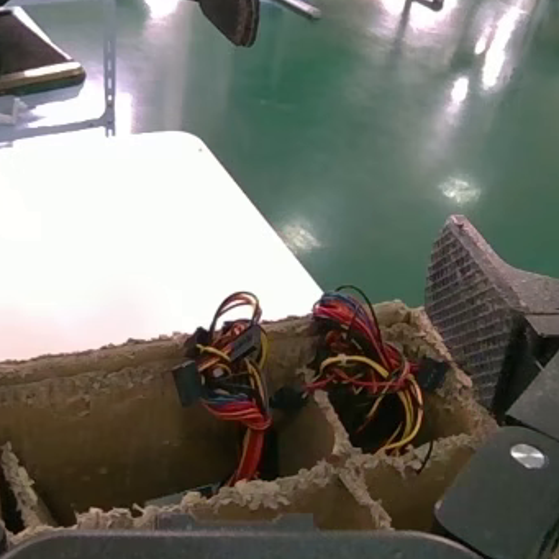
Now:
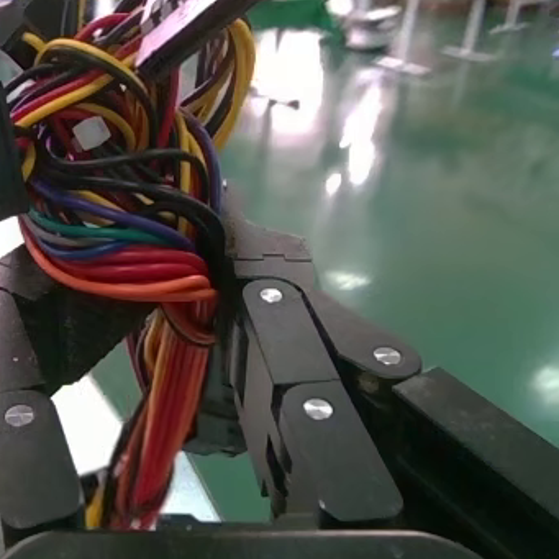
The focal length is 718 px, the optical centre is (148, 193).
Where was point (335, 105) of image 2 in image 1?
[474, 8]
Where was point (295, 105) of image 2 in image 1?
[438, 3]
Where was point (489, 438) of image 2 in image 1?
on the gripper
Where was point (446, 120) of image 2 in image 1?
out of view
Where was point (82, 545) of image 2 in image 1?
on the gripper
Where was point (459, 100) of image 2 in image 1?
out of view
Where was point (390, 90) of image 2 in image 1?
out of view
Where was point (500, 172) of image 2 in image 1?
out of view
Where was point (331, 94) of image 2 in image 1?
out of view
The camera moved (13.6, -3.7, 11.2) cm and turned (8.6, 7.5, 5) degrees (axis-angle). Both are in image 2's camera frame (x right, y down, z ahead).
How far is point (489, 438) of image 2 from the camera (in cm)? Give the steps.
Same point in image 1: it moves with the camera, so can't triangulate
Estimated depth: about 8.4 cm
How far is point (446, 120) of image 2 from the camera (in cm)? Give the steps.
Same point in image 1: out of view, so can't triangulate
Estimated depth: about 395.8 cm
